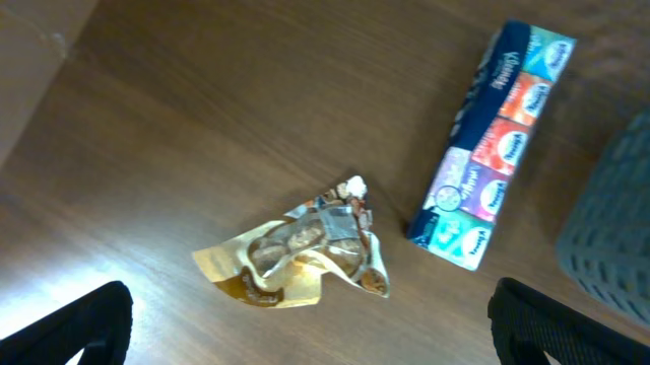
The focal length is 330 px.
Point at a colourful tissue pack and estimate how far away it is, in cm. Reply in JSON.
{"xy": [529, 51], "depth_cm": 34.4}
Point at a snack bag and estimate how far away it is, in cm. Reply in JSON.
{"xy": [267, 267], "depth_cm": 36.5}
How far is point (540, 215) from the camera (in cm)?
38.8
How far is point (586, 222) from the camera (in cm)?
34.1
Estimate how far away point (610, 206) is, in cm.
31.5
